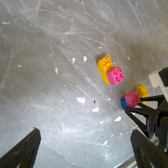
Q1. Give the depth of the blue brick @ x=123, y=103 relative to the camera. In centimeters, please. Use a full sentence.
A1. The blue brick @ x=123, y=103 appears at a camera distance of 27.7 centimeters.

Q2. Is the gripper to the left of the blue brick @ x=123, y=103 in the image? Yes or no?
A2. Yes.

